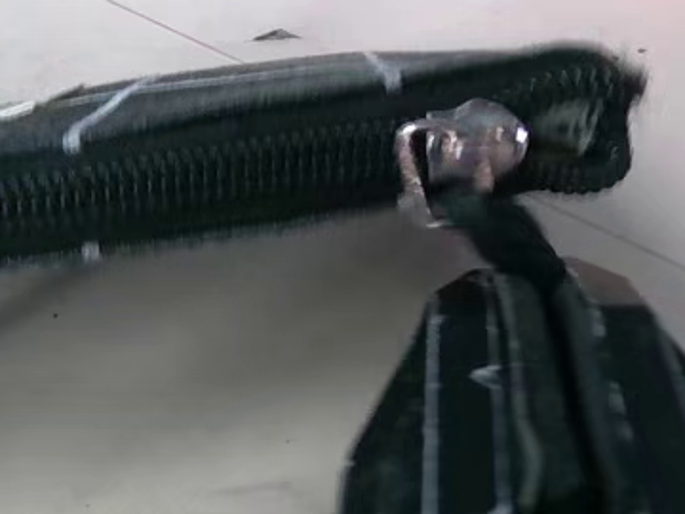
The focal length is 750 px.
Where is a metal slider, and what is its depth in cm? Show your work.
Location: (457, 155)
Edge pixels: (402, 196), (505, 109)
Apparent span = sqrt((505 - 402)**2 + (196 - 109)**2) = 135 px
Real span ~ 1.6 cm
Distance = focal length * real span / apparent span = 750 * 1.6 / 135 = 8.9 cm
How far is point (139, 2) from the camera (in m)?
0.263
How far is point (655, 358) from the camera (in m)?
0.069
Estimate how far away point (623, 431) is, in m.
0.062
